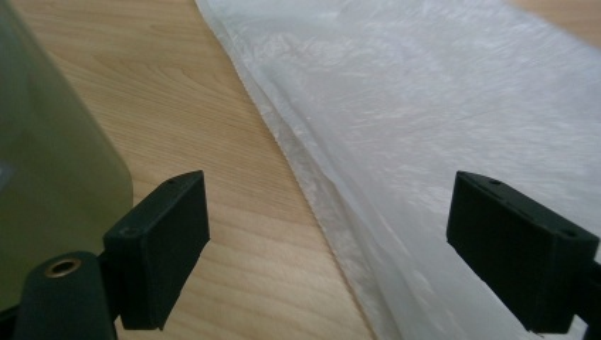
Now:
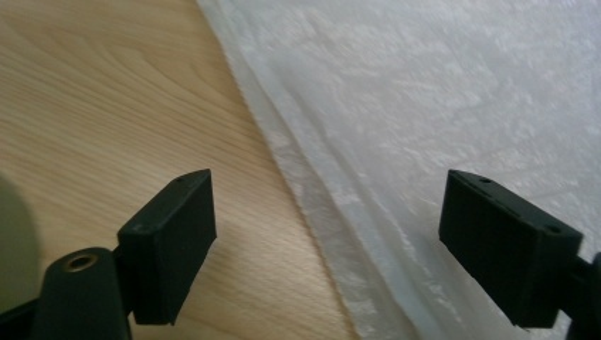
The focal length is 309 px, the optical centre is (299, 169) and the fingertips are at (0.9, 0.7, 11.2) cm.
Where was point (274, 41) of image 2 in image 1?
[263, 55]
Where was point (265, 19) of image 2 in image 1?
[258, 42]
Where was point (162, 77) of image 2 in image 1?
[194, 82]
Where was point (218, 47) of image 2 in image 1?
[229, 61]
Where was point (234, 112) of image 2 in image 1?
[241, 100]
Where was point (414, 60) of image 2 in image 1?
[353, 59]
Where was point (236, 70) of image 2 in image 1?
[240, 72]
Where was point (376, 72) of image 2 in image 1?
[328, 69]
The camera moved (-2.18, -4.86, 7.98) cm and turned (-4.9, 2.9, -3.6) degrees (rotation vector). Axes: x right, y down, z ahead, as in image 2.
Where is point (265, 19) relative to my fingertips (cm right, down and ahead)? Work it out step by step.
Match in image 1: (258, 42)
Lens distortion: small
With the camera's turn undone = (258, 42) rotated by (4.9, -2.9, 3.6) degrees = (249, 6)
Disparity in x = 249 − 265 = -16 px
Pixels from centre = 249 − 299 = -50 px
Depth = (focal length × move right − pixels from centre × move ahead) / disparity = (309 × (-2.18) − (-50) × 7.98) / (-16) = (-673.62 − (-399)) / (-16) = -274.62 / (-16) = 17.2 cm
Right of the camera = (x − centre x) × depth / focal length = (265 − 299) × 17.2 / 309 = -1.9 cm
Down from the camera = (y − centre y) × depth / focal length = (19 − 169) × 17.2 / 309 = -8.3 cm
From the fingertips = (right, down, depth) − fingertips = (-1.9, -8.3, 17.2) − (0.9, 0.7, 11.2) = (-2.8, -9.0, 6.0) cm
Between the fingers? no
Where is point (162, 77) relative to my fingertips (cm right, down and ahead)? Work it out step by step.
Match in image 1: (194, 82)
Lens distortion: small
With the camera's turn undone = (194, 82) rotated by (4.9, -2.9, 3.6) degrees = (180, 43)
Disparity in y = 43 − 77 = -34 px
Pixels from centre = 43 − 169 = -126 px
Depth = (focal length × move down − pixels from centre × move ahead) / disparity = (309 × (-4.86) − (-126) × 7.98) / (-34) = (-1501.74 − (-1005.48)) / (-34) = -496.26 / (-34) = 14.6 cm
Right of the camera = (x − centre x) × depth / focal length = (162 − 299) × 14.6 / 309 = -6.5 cm
Down from the camera = (y − centre y) × depth / focal length = (77 − 169) × 14.6 / 309 = -4.3 cm
From the fingertips = (right, down, depth) − fingertips = (-6.5, -4.3, 14.6) − (0.9, 0.7, 11.2) = (-7.4, -5.0, 3.4) cm
Between the fingers? no
